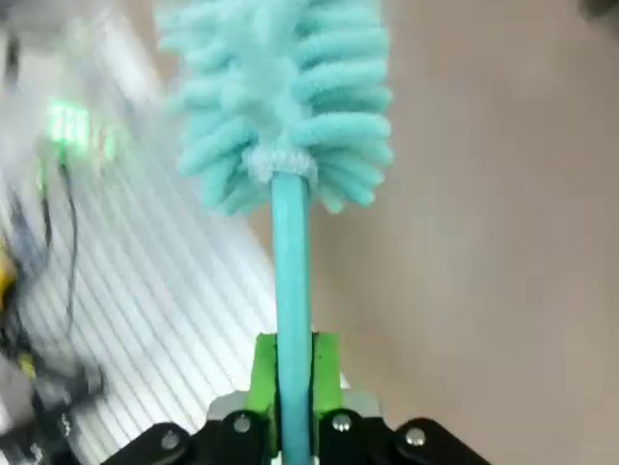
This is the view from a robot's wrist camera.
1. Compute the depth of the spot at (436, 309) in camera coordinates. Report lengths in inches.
The spot at (436, 309) sits about 15.8in away.
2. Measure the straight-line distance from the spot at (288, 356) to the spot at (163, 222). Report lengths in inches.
approx 20.6in
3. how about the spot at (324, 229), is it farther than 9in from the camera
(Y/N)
Y.
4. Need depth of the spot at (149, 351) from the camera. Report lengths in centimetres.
Around 59.7cm.
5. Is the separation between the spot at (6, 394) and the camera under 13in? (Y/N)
N.
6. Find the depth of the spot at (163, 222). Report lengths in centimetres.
It's 60.0cm away.
